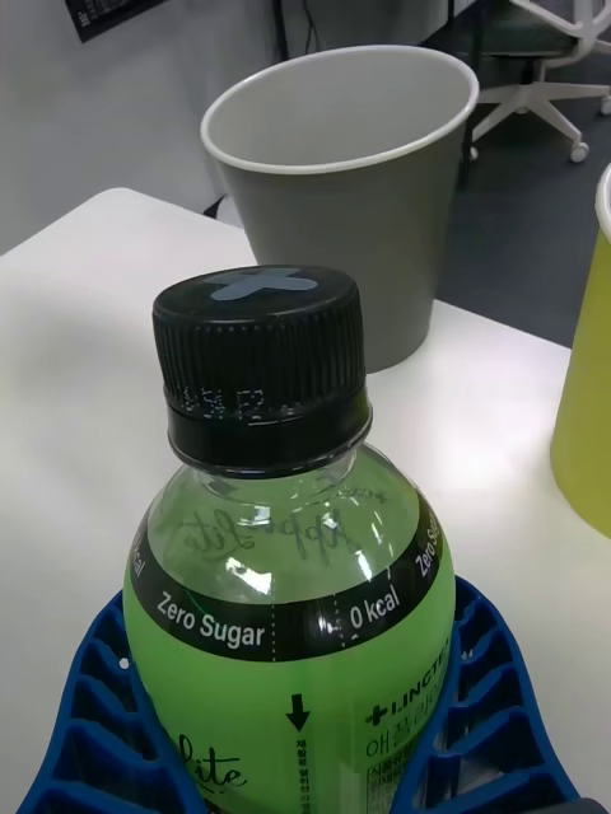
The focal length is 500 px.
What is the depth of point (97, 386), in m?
0.556
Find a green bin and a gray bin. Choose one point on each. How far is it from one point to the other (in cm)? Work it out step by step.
Green bin: pixel (588, 368), depth ≈ 31.2 cm
Gray bin: pixel (351, 179), depth ≈ 31.8 cm
Offset in the image plane ≈ 19.1 cm
Depth offset = 31.8 − 31.2 = 0.6 cm
Straight-line distance = √(offset in the image plane² + depth offset²) = √(19.1² + 0.6²) = 19.1 cm
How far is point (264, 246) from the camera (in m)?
0.401
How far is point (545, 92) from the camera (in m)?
2.016
